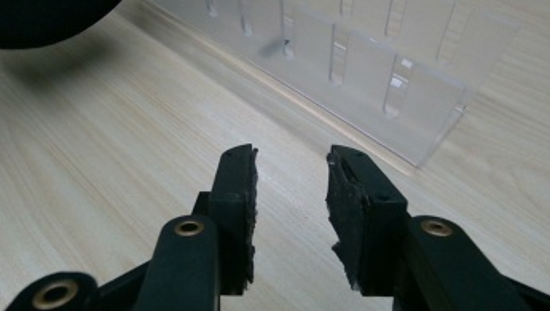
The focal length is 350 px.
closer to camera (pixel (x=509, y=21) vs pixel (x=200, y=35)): Pixel (x=509, y=21).
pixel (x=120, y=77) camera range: 26.0 cm.
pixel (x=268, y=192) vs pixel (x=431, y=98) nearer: Pixel (x=431, y=98).
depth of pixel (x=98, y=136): 22.7 cm.
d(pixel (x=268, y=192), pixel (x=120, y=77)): 15.2 cm.
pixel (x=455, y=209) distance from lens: 19.9 cm.
